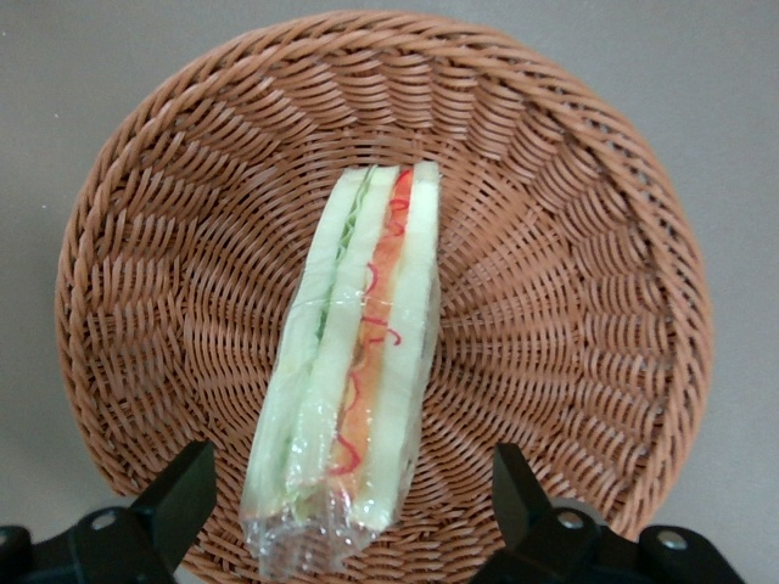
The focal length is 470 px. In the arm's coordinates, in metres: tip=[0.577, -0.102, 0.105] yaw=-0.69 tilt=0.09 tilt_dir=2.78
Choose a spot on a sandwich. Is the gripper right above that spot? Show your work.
Sandwich: at (359, 378)
Going straight down, the gripper lands at: (357, 449)
Offset right in the picture ≈ 0.001 m
Offset up in the picture ≈ 0.025 m
Picture right, in the arm's axes = (cos(yaw), sin(yaw)) = (cos(-0.69), sin(-0.69)) = (0.771, -0.637)
Picture up, in the arm's axes = (-sin(yaw), cos(yaw)) = (0.637, 0.771)
Move = offset right * picture right + offset up * picture up = 0.001 * (0.771, -0.637) + 0.025 * (0.637, 0.771) = (0.017, 0.019) m
New position = tip + move = (0.577, -0.102) + (0.017, 0.019) = (0.594, -0.083) m
Length of the move = sqrt(0.017^2 + 0.019^2) = 0.025 m
Lined up (within 0.02 m)? 0.025 >= 0.02, so no
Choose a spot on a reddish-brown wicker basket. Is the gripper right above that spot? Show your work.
Reddish-brown wicker basket: at (584, 305)
Going straight down, the gripper lands at: (357, 449)
Offset right in the picture ≈ 0.102 m
Offset up in the picture ≈ 0.032 m
Picture right, in the arm's axes = (cos(yaw), sin(yaw)) = (cos(-0.69), sin(-0.69)) = (0.771, -0.637)
Picture up, in the arm's axes = (-sin(yaw), cos(yaw)) = (0.637, 0.771)
Move = offset right * picture right + offset up * picture up = 0.102 * (0.771, -0.637) + 0.032 * (0.637, 0.771) = (0.099, -0.040) m
New position = tip + move = (0.577, -0.102) + (0.099, -0.040) = (0.676, -0.142) m
Length of the move = sqrt(0.099^2 + (-0.040)^2) = 0.107 m
Lined up (within 0.02 m)? 0.107 >= 0.02, so no
